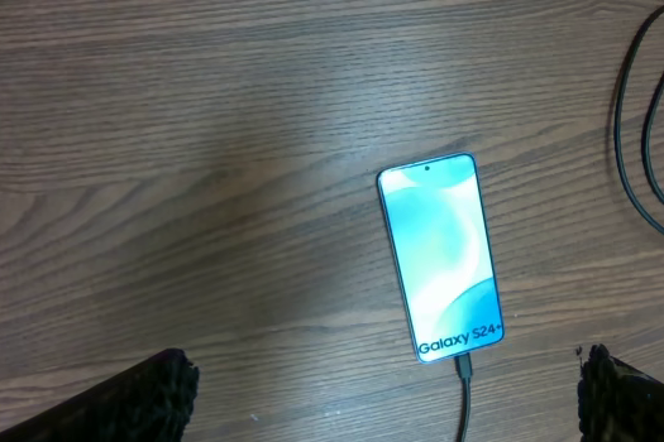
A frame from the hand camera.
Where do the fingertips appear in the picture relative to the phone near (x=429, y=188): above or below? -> below
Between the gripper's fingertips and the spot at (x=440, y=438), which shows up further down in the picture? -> the spot at (x=440, y=438)
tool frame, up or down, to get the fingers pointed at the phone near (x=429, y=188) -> down
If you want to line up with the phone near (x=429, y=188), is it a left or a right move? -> right
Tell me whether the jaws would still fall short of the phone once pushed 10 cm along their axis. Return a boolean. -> true
